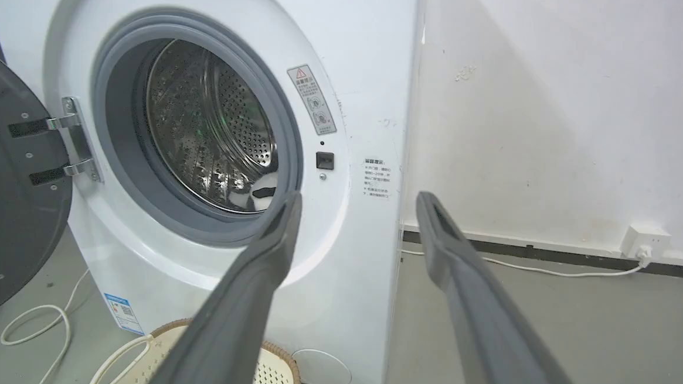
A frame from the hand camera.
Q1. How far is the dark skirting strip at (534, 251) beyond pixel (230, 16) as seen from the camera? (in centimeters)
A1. 48.9

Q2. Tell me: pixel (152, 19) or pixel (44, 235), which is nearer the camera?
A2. pixel (152, 19)

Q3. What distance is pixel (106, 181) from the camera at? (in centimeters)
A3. 52.3

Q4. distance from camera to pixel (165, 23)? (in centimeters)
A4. 38.5

